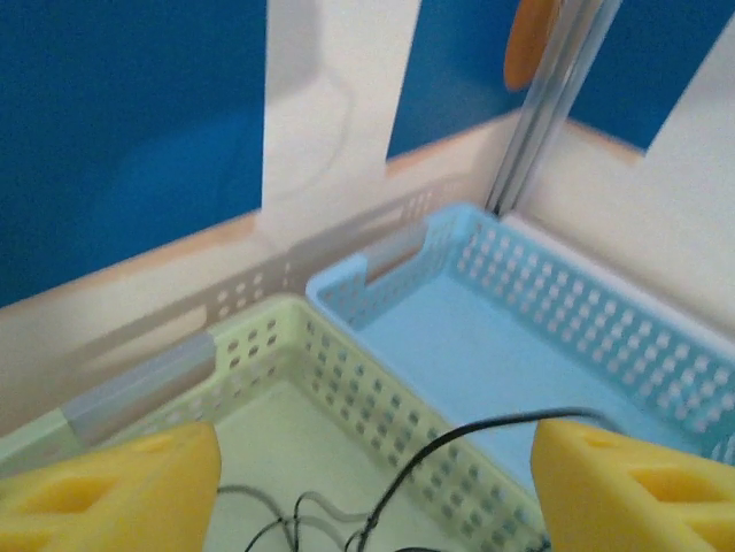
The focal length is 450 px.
### How should the gripper move laterally to line up with the pale green perforated plastic basket at x=277, y=342: to the right or to the left?
[A] right
[B] left
[B]

### With the blue basket at x=476, y=315 as the reference, is the pale green perforated plastic basket at x=277, y=342 to its left or right in the image?
[A] right
[B] left
[B]

### Is 10 cm of forward travel too little to carry the fingertips to the point where they line up with the pale green perforated plastic basket at x=277, y=342?
[A] Yes
[B] No
[A]

